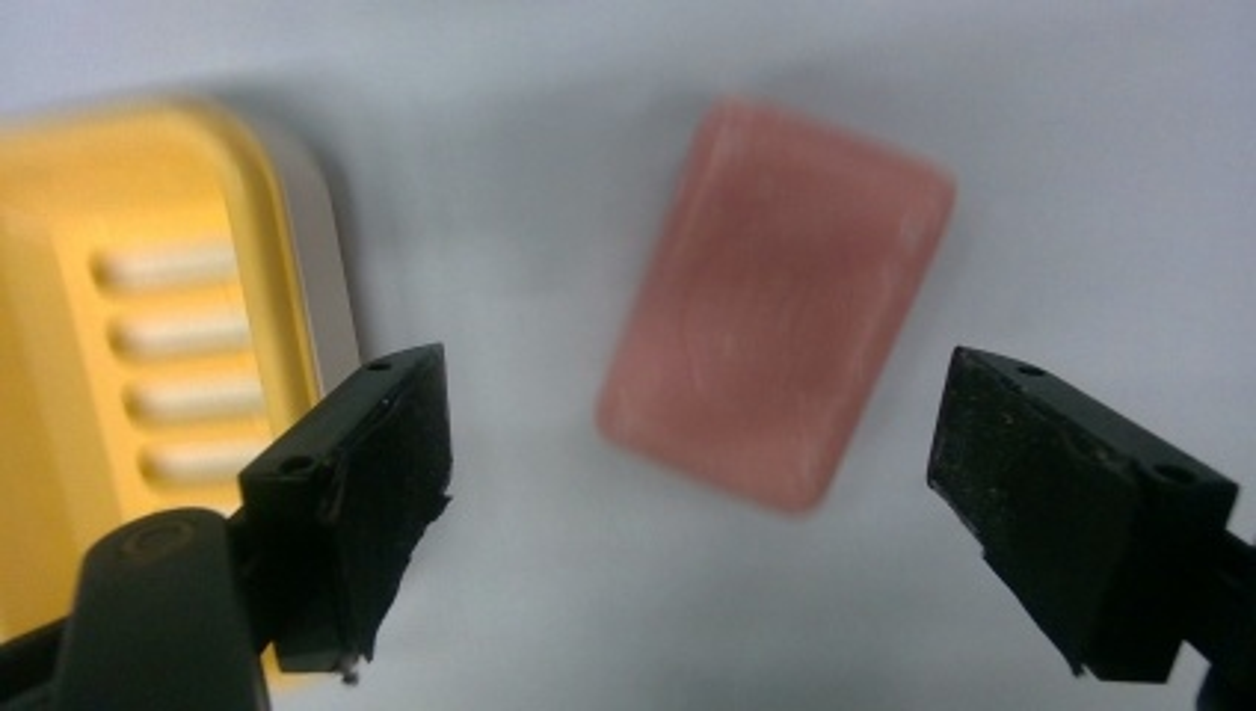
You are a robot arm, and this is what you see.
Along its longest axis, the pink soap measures 7.6 cm.
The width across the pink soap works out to 5.0 cm.
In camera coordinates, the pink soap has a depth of 12.5 cm.
